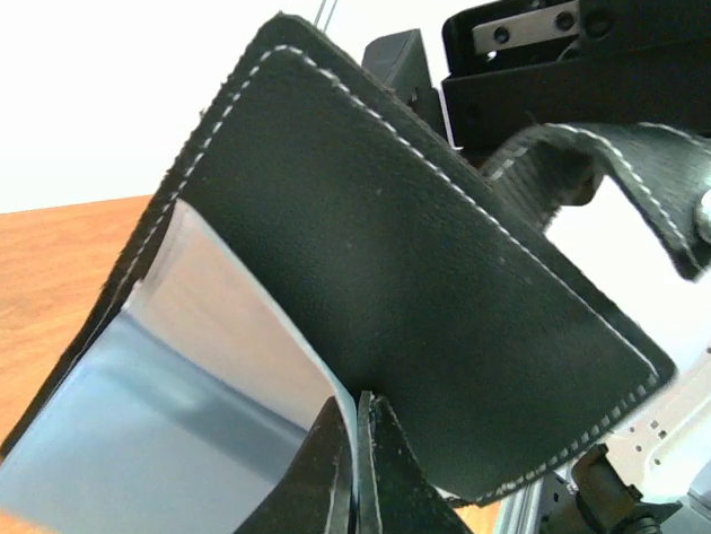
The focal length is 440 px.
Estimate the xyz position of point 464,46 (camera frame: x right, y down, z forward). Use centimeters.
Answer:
(3.9, -7.8, 15.5)

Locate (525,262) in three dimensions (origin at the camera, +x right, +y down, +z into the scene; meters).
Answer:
(0.028, -0.001, 0.073)

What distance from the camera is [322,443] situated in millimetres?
71

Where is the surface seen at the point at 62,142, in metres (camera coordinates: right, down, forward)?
(-0.386, -0.164, 0.573)

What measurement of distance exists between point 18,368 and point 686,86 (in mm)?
521

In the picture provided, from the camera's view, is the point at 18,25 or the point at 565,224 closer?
the point at 18,25

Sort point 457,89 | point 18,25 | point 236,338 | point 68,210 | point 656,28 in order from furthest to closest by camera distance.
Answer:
point 68,210 → point 18,25 → point 457,89 → point 656,28 → point 236,338

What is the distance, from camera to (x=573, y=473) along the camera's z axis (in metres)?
0.482

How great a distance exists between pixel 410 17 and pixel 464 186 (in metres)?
0.796

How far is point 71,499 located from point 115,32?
60.7 cm

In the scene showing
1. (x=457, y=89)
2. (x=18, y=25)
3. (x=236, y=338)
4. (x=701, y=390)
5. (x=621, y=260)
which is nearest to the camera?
(x=236, y=338)

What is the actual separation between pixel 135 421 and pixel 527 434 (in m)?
0.086

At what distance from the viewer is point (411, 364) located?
0.286ft

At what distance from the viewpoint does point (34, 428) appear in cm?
9.8

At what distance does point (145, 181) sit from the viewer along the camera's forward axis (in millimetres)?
722

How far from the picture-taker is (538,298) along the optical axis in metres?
0.076

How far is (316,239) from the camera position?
3.00 inches

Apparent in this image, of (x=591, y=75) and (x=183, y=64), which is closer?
(x=591, y=75)

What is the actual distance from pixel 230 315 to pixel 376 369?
3.1cm

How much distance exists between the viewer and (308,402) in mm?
98

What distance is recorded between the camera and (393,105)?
6.6cm

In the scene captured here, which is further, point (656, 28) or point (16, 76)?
point (16, 76)

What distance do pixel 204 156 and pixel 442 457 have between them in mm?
78
